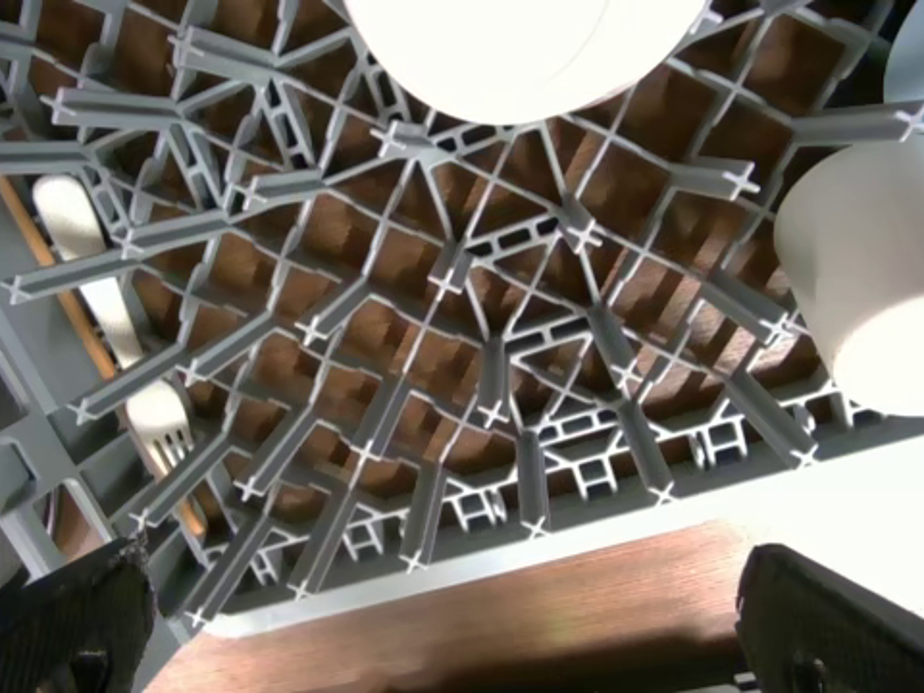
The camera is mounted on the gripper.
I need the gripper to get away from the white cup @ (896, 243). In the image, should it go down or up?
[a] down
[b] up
[a] down

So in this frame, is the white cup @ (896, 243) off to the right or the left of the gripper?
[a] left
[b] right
[b] right

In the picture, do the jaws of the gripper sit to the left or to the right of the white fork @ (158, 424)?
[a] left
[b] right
[b] right

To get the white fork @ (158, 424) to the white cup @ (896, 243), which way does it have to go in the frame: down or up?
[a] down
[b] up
[b] up

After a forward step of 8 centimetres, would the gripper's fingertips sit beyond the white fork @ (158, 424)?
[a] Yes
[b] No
[b] No

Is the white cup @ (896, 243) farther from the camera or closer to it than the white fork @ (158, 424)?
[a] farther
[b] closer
[b] closer

